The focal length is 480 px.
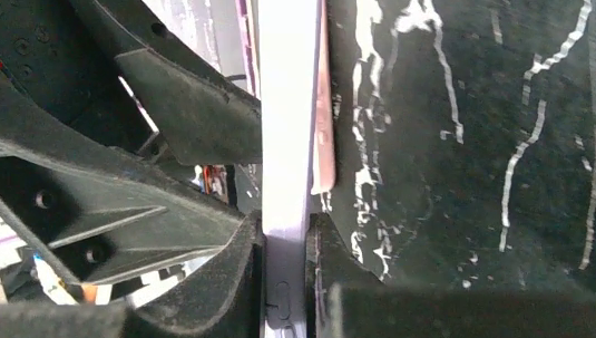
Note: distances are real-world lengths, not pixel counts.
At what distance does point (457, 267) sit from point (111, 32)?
164 mm

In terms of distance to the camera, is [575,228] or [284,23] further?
[575,228]

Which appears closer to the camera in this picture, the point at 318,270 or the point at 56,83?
the point at 318,270

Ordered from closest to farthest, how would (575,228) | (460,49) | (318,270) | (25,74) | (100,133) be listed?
(318,270)
(575,228)
(460,49)
(25,74)
(100,133)

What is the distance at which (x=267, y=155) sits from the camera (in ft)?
0.37

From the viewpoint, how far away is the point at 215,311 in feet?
0.24

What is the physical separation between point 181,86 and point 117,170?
54 mm

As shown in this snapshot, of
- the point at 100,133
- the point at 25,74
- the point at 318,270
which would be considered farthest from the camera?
the point at 100,133

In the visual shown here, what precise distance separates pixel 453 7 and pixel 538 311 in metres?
0.14

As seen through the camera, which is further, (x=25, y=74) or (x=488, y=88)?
(x=25, y=74)

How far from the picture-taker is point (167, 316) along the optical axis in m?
0.07

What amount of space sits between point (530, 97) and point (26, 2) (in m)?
0.18

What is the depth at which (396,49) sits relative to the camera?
0.18m

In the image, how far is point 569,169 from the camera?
5.01 inches

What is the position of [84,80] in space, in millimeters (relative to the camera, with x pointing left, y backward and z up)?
(87, -198, 36)

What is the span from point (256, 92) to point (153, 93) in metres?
0.13

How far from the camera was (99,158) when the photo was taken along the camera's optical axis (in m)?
0.16

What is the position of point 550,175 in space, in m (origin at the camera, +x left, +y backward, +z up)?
(-0.072, -0.134, -0.002)

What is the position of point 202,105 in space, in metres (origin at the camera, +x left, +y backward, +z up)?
(0.040, -0.202, 0.026)

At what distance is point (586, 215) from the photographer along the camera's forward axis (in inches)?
4.96

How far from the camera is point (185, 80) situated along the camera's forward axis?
0.20 meters

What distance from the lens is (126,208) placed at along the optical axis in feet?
0.56

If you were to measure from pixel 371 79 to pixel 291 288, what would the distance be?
11.2 cm
